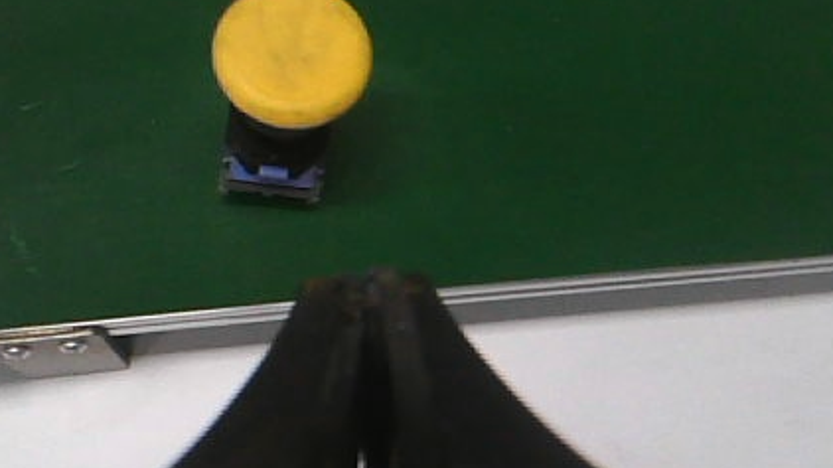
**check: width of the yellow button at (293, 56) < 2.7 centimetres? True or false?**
False

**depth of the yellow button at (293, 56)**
23.3 centimetres

